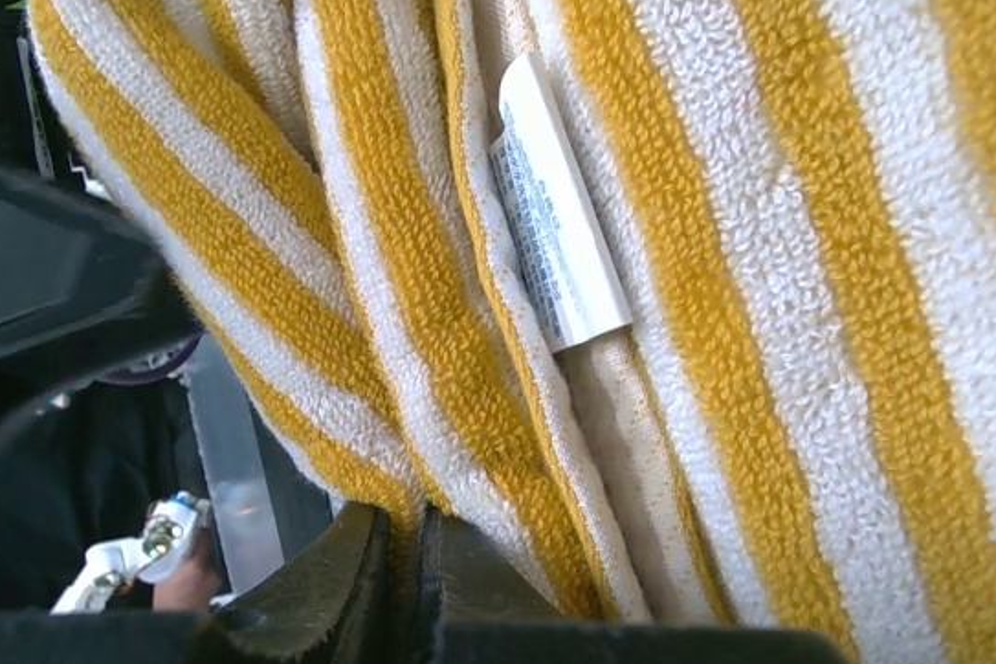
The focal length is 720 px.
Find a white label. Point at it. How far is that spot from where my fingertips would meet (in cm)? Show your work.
Where the fingertips would meet: pixel (416, 482), depth ≈ 14.9 cm
White label: pixel (553, 215), depth ≈ 10.4 cm
Ahead = object depth − fingertip depth = 10.4 − 14.9 = -4.5 cm
Right of the fingertips ≈ 2.1 cm
Down from the fingertips ≈ -4.4 cm
Straight-line distance = √(ahead² + right² + down²) = √((-4.5)² + 2.1² + (-4.4)²) = 6.6 cm
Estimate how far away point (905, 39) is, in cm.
7.3
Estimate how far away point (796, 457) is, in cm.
9.0
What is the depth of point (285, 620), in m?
0.073
